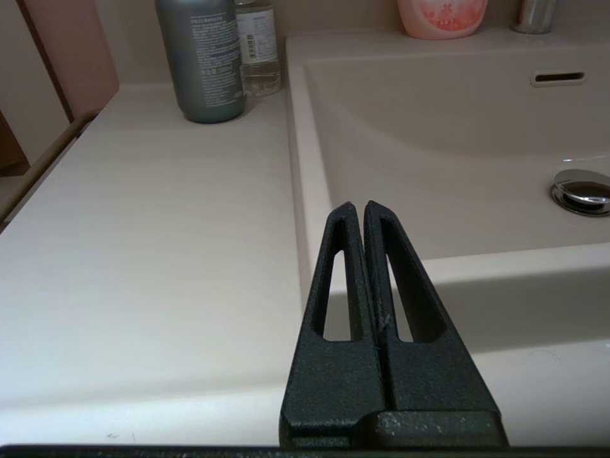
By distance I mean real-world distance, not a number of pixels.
> Between point x=42, y=397 and point x=419, y=58, what's the distance?
0.434 m.
> what depth is point x=168, y=194 at
0.343 m.
> Tell me the distance from the viewpoint to point x=208, y=228.
0.307 m.
> Is it more than 0.37 m from the camera to point x=604, y=388?
Nope.
> Find the distance between point x=604, y=388 and point x=302, y=50.
0.420 m.
